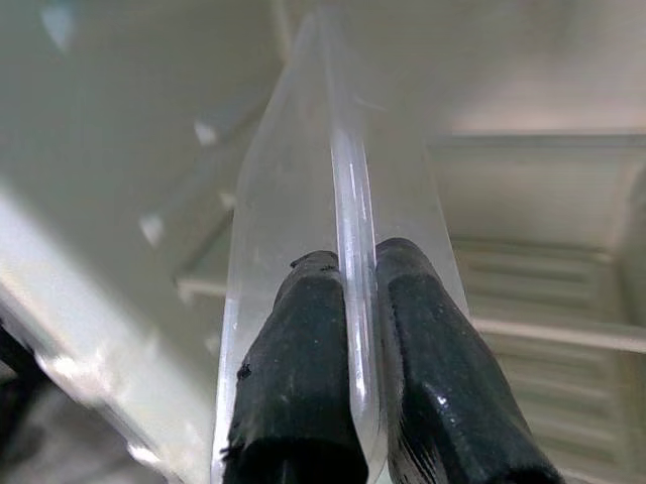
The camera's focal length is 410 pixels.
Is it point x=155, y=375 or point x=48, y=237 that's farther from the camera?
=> point x=155, y=375
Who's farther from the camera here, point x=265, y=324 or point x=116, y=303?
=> point x=116, y=303
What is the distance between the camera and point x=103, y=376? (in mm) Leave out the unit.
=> 253
